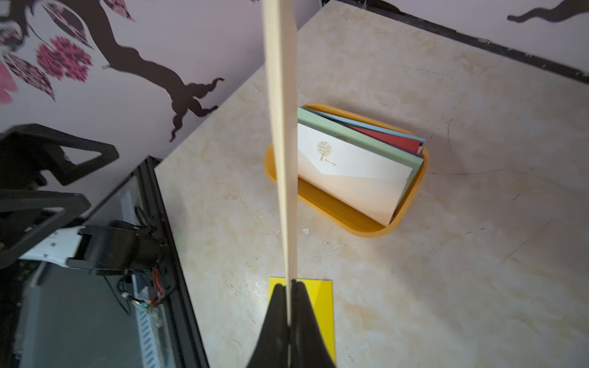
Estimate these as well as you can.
| pixel x=452, y=13 depth estimate | 41.1 cm. |
| pixel x=114, y=52 depth estimate | 46.9 cm. |
| pixel x=324, y=19 depth estimate | 57.3 cm. |
| pixel x=106, y=267 depth estimate | 33.7 cm. |
| pixel x=242, y=284 depth estimate | 38.1 cm. |
| pixel x=169, y=202 depth estimate | 54.1 cm. |
